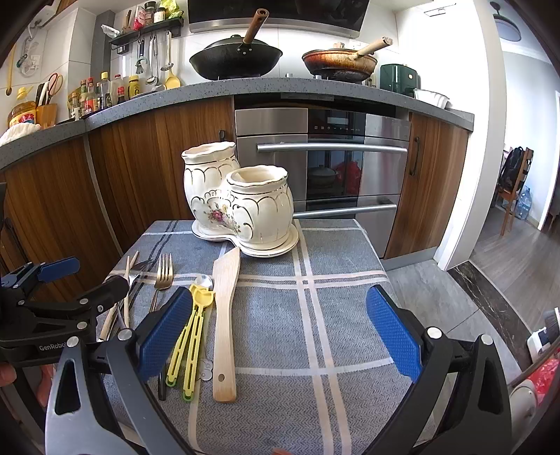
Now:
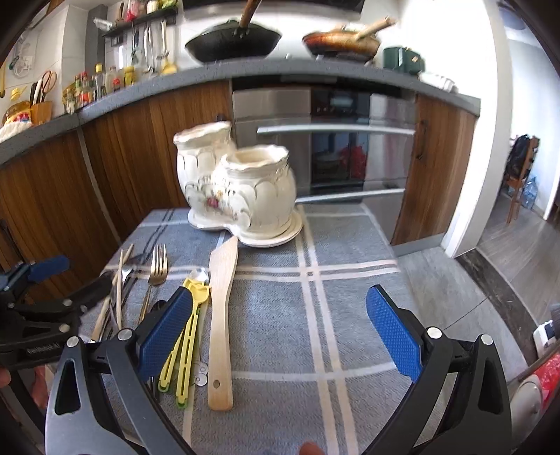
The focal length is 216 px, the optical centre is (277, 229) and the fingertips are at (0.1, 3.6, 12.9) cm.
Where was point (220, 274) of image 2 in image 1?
[224, 282]
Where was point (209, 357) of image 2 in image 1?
[214, 355]
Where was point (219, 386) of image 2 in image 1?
[223, 380]
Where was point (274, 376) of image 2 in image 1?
[273, 371]
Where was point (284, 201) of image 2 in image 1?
[283, 216]
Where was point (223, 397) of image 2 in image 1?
[227, 390]
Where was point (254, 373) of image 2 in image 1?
[255, 368]
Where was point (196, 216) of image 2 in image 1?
[201, 227]
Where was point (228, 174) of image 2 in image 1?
[233, 189]
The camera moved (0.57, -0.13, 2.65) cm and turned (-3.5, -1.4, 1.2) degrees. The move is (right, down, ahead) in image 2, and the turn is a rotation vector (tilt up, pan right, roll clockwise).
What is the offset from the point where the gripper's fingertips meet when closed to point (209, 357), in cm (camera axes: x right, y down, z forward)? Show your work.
In image 1: (214, 355)
Lens distortion: noticeable, but triangulation still works here
Without the rotation = (214, 355) rotated by (3.5, 1.4, -1.2) degrees = (224, 338)
Disparity in y = 338 - 357 = -19 px
Pixels from centre = 338 - 229 = 109 px
Depth = (focal length × move down - pixels from centre × move ahead) / disparity = (216 × (-0.13) - 109 × 2.65) / (-19) = (-28.08 - 288.85) / (-19) = -316.93 / (-19) = 16.7 cm
Right of the camera ≈ -6.3 cm
Down from the camera ≈ 11.8 cm
Offset = (right, down, depth) - fingertips = (-6.3, 11.8, 16.7) - (0.1, 3.6, 12.9) = (-6.4, 8.2, 3.8) cm
Between the fingers? no
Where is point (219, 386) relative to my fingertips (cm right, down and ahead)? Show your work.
In image 1: (223, 380)
Lens distortion: too large to triangulate
Depth by eye ≈ 13.2 cm
Right of the camera ≈ -4.6 cm
Down from the camera ≈ 12.3 cm
Offset = (right, down, depth) - fingertips = (-4.6, 12.3, 13.2) - (0.1, 3.6, 12.9) = (-4.7, 8.7, 0.3) cm
Between the fingers? no
